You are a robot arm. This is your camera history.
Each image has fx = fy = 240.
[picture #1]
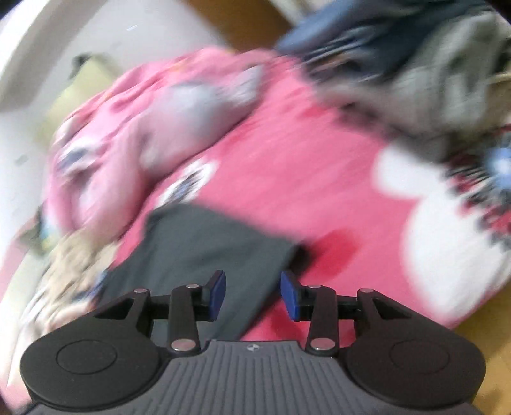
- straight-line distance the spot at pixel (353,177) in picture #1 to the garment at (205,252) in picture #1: 18 cm.
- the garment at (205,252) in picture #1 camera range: 26 cm.
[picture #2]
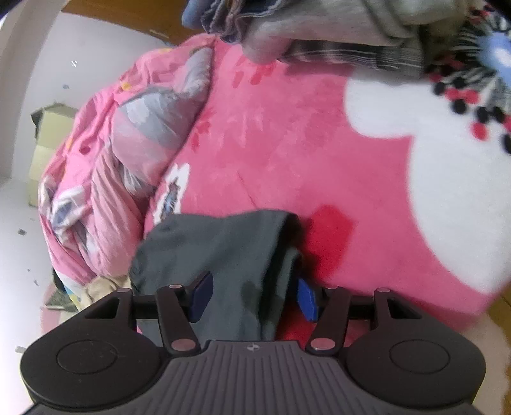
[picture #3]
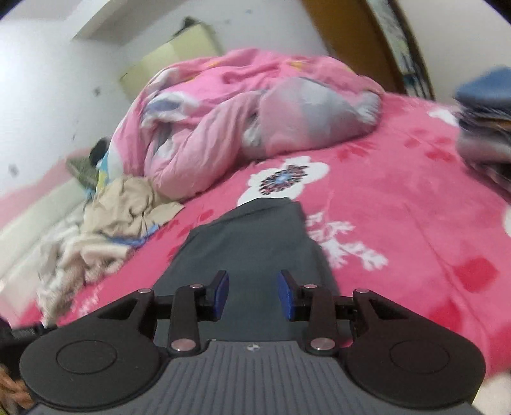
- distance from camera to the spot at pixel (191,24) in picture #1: 188 cm.
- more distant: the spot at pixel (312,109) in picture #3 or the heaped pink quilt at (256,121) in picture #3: The heaped pink quilt at (256,121) in picture #3.
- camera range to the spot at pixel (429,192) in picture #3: 29 cm.
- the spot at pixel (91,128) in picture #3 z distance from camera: 157 cm.
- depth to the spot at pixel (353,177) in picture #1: 22 cm.
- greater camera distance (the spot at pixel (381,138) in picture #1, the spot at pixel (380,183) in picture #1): The spot at pixel (381,138) in picture #1.
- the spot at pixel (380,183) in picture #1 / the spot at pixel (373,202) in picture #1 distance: 2 cm.
